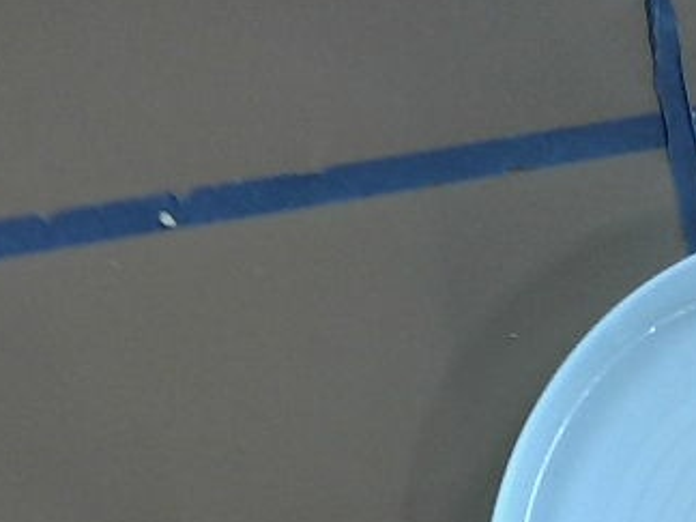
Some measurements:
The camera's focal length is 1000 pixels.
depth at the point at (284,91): 0.25 metres
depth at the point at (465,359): 0.25 metres
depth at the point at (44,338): 0.23 metres
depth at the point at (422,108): 0.25 metres
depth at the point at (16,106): 0.24 metres
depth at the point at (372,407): 0.24 metres
